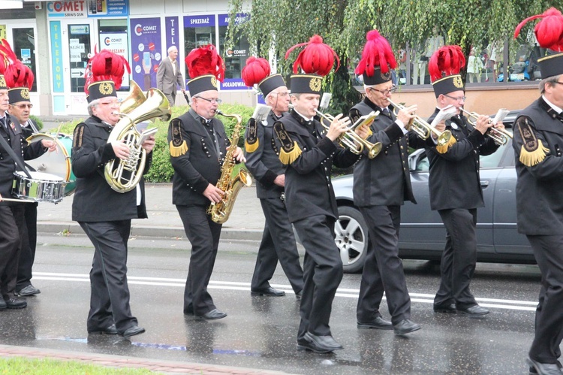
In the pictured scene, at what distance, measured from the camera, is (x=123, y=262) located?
11740mm

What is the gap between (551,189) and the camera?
934 centimetres

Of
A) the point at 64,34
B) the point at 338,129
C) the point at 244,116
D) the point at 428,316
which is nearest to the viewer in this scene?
the point at 338,129

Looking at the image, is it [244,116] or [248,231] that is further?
[244,116]

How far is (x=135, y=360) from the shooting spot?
982cm

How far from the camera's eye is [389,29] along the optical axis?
21.2 m

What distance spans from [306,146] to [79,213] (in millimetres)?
2147

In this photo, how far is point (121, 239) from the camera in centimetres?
1191

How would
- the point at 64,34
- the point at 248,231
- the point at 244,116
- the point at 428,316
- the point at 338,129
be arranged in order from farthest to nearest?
the point at 64,34, the point at 244,116, the point at 248,231, the point at 428,316, the point at 338,129

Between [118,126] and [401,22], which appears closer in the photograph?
[118,126]

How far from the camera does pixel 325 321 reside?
34.9ft

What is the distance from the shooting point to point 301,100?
10.8 meters

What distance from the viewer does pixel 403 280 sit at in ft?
37.2

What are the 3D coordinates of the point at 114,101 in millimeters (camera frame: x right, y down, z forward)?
(-1401, -718, 11921)

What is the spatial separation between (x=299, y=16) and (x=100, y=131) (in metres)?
12.6

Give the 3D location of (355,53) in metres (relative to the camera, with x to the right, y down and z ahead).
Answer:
(1.17, -2.12, 22.55)

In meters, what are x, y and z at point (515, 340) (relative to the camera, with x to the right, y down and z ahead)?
(1.82, 1.19, 11.09)

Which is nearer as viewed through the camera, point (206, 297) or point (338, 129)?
point (338, 129)

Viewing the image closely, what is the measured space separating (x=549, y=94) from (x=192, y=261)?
176 inches

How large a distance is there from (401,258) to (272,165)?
3018 mm

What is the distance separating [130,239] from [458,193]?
9.90 meters

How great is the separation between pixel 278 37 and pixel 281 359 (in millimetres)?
14451

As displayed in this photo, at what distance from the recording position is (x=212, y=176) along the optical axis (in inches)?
509
